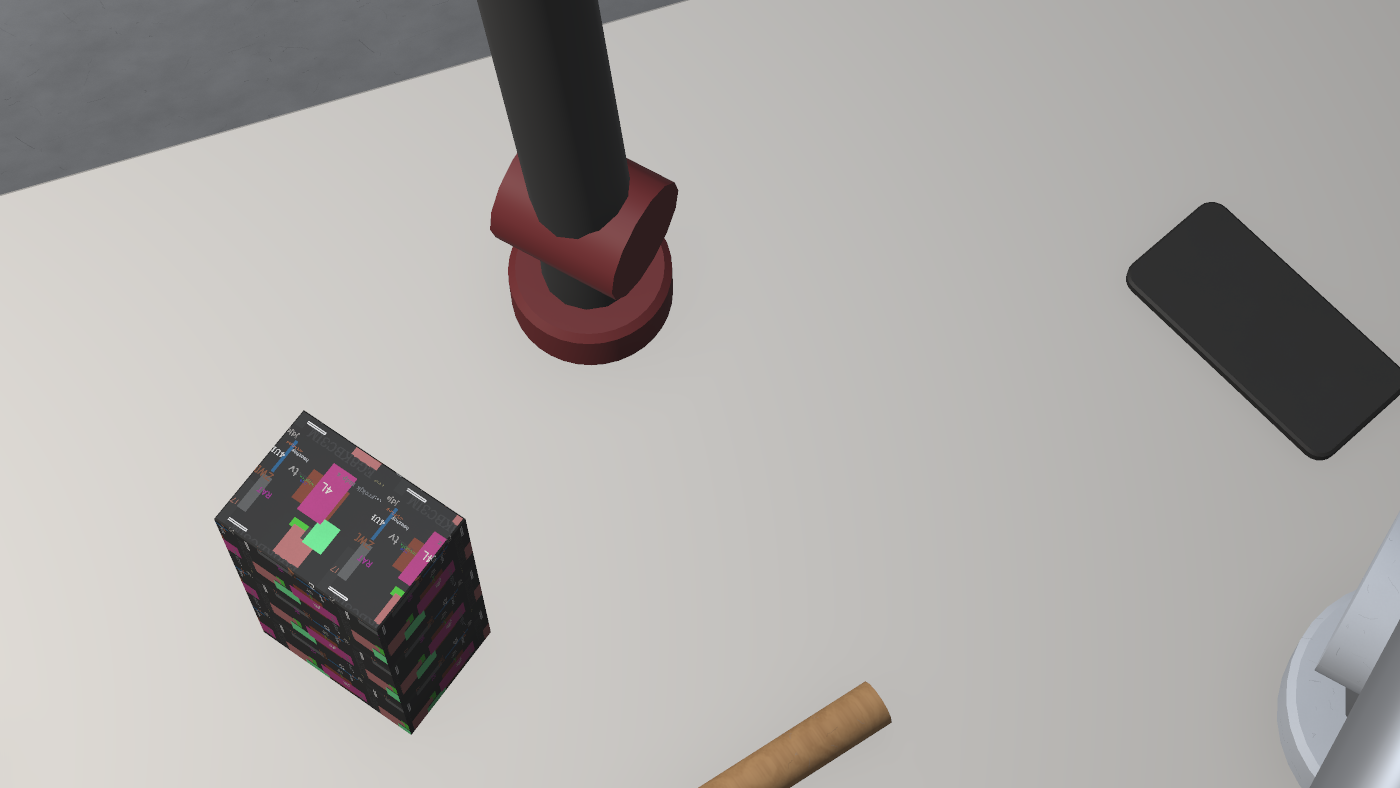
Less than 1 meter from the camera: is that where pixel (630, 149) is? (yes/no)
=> No
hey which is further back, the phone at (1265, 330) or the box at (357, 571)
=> The phone
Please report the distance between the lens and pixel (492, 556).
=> 1.53 meters
